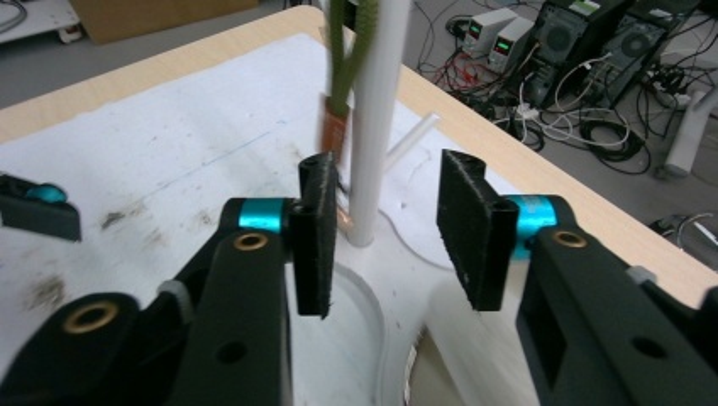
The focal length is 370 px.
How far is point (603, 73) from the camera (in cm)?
134.9
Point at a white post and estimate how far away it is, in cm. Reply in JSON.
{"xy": [375, 92], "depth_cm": 17.0}
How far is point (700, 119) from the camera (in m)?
1.35
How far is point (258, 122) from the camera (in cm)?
36.5
